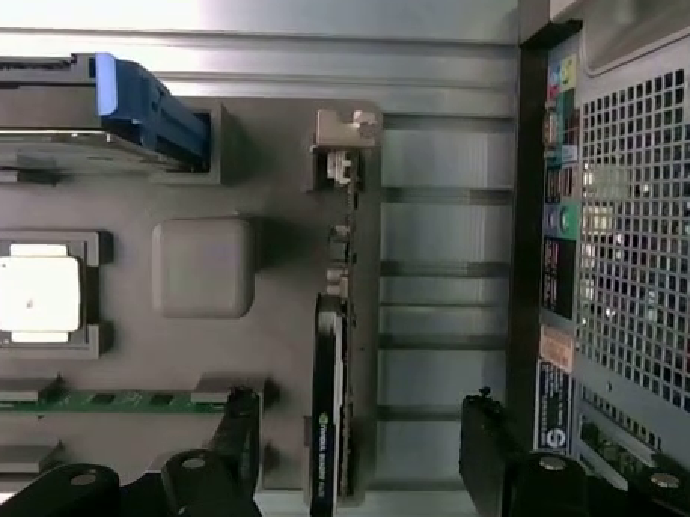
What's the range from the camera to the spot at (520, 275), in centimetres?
31 centimetres
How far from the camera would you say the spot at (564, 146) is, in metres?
0.28 metres
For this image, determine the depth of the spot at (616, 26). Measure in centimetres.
25 centimetres
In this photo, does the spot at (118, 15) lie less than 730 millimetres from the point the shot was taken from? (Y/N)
Y
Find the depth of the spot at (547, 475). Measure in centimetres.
10 centimetres
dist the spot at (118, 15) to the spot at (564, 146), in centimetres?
24 centimetres
